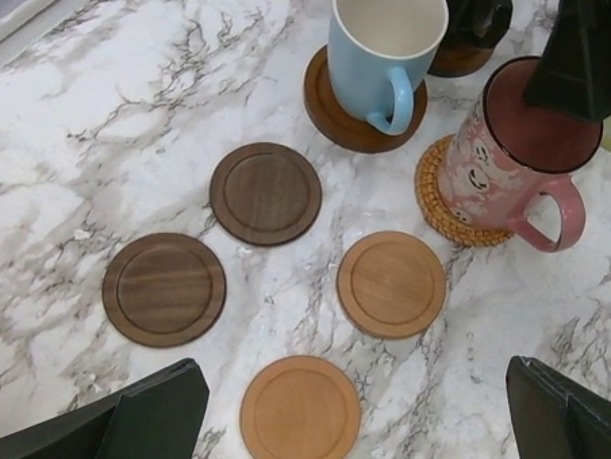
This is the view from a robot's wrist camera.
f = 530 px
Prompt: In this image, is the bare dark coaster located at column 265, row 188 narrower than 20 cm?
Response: Yes

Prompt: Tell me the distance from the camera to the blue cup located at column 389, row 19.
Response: 42 cm

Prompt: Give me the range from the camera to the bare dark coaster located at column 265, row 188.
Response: 43 cm

